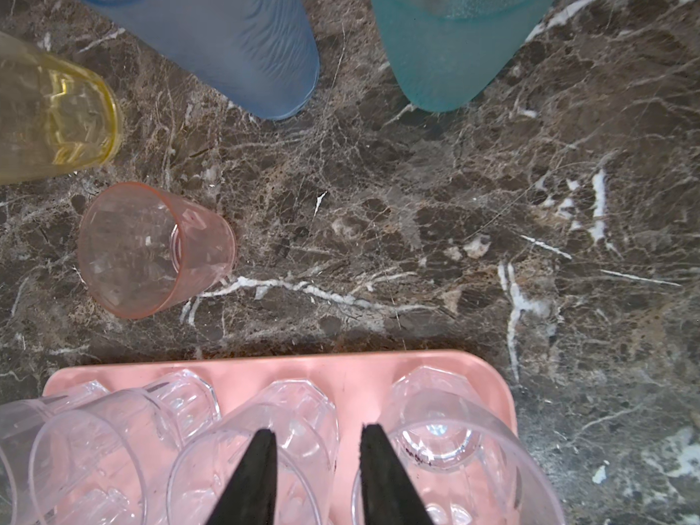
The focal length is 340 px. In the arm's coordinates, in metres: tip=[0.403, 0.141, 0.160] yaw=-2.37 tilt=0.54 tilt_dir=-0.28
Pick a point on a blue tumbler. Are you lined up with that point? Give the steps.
Blue tumbler: at (218, 12)
Spot straight below the gripper: (374, 329)
Gap right in the image ≈ -0.046 m
Gap up in the image ≈ 0.137 m
Image right, in the arm's axes = (cos(yaw), sin(yaw)) = (cos(-2.37), sin(-2.37)) = (-0.717, -0.697)
Image up, in the arm's axes = (-sin(yaw), cos(yaw)) = (0.697, -0.717)
Move = gap right × image right + gap up × image up = -0.046 × (-0.717, -0.697) + 0.137 × (0.697, -0.717) = (0.128, -0.066) m
New position = tip + move = (0.403, 0.141) + (0.128, -0.066) = (0.531, 0.075) m
Distance to move = √(0.128² + (-0.066)²) = 0.144 m
Lined up (within 0.02 m)? 0.144 ≥ 0.02, so no
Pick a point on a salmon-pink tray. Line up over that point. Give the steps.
Salmon-pink tray: at (354, 377)
Spot straight below the gripper: (374, 329)
Gap right in the image ≈ -0.014 m
Gap up in the image ≈ -0.033 m
Image right, in the arm's axes = (cos(yaw), sin(yaw)) = (cos(-2.37), sin(-2.37)) = (-0.717, -0.697)
Image up, in the arm's axes = (-sin(yaw), cos(yaw)) = (0.697, -0.717)
Move = gap right × image right + gap up × image up = -0.014 × (-0.717, -0.697) + (-0.033) × (0.697, -0.717) = (-0.013, 0.033) m
New position = tip + move = (0.403, 0.141) + (-0.013, 0.033) = (0.390, 0.174) m
Distance to move = √((-0.013)² + 0.033²) = 0.035 m
Lined up already (within 0.02 m)? 0.035 ≥ 0.02, so no
